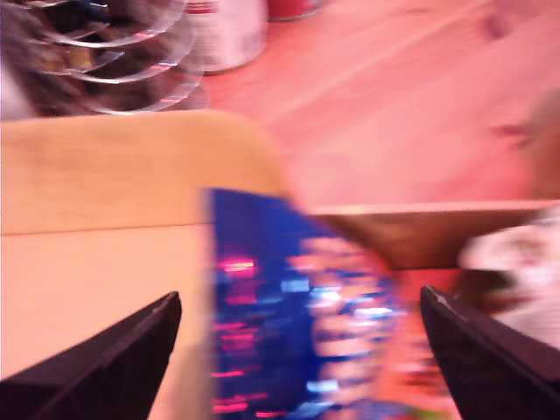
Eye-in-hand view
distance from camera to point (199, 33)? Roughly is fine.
12 inches
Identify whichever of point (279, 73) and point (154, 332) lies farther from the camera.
point (279, 73)
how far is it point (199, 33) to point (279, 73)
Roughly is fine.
3 inches
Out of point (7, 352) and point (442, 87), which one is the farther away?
point (442, 87)
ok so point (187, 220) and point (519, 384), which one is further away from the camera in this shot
point (187, 220)
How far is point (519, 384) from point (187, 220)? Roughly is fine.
6 inches
